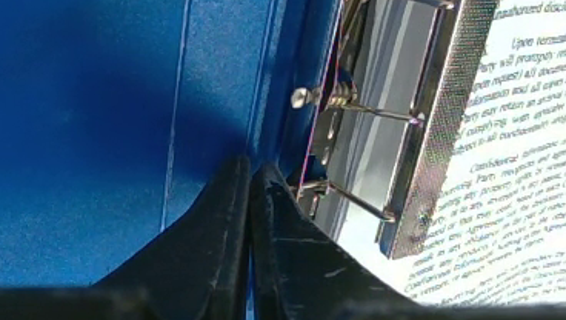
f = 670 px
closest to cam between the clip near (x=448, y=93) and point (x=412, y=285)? The clip near (x=448, y=93)
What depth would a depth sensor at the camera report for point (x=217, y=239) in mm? 98 mm
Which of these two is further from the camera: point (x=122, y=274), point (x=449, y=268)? Point (x=449, y=268)
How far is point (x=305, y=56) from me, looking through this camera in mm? 139 mm
